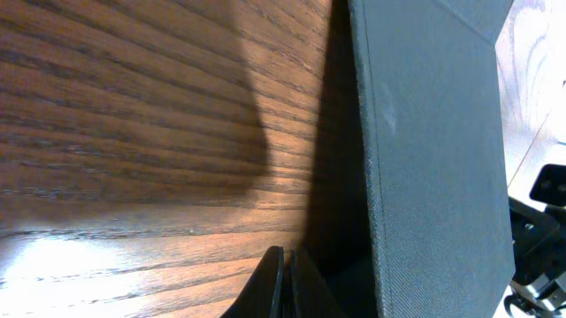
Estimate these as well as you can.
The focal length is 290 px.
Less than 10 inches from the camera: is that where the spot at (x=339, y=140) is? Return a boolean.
True
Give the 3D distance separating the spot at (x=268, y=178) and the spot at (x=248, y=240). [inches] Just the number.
1
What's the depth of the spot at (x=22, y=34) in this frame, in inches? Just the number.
2
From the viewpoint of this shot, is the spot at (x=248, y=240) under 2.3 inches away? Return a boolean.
False
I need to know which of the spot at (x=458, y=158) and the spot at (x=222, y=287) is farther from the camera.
spot at (x=458, y=158)
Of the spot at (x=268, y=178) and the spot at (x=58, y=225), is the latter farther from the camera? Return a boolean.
False
